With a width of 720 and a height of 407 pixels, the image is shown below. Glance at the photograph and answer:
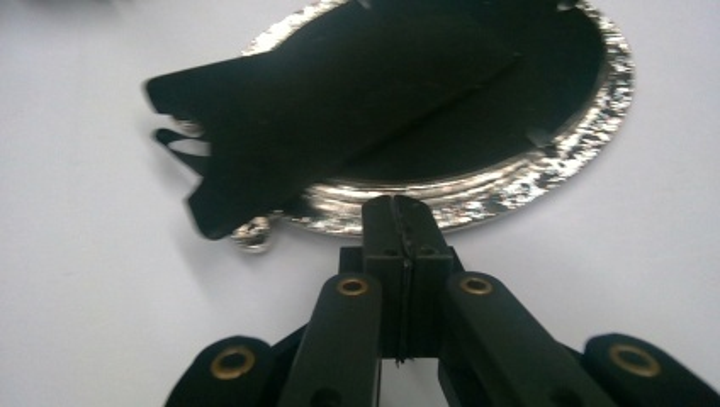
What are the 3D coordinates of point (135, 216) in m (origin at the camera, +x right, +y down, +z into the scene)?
(-0.072, 0.004, 0.119)

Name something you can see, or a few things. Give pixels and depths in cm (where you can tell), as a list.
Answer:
- oval silver-rimmed tray (542, 175): 11.3 cm
- black cloth (338, 111)

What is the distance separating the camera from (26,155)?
0.13 metres

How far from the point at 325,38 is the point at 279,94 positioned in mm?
45

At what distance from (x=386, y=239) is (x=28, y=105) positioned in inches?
6.12

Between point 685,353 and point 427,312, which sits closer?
point 427,312

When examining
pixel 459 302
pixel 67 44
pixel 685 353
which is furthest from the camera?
pixel 67 44

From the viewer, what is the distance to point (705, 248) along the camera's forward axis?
0.12 metres

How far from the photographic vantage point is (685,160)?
13.2 cm

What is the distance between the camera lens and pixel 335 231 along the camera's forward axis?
0.315 ft

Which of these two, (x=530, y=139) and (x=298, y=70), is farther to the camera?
(x=298, y=70)

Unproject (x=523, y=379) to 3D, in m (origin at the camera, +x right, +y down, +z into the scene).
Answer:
(0.021, 0.022, 0.047)

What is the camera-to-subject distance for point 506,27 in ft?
0.52

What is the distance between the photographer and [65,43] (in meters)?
0.16

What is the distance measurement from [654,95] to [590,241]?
0.08 metres

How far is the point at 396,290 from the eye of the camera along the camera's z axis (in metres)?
0.07

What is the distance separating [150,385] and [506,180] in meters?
0.11

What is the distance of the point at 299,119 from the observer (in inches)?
4.86
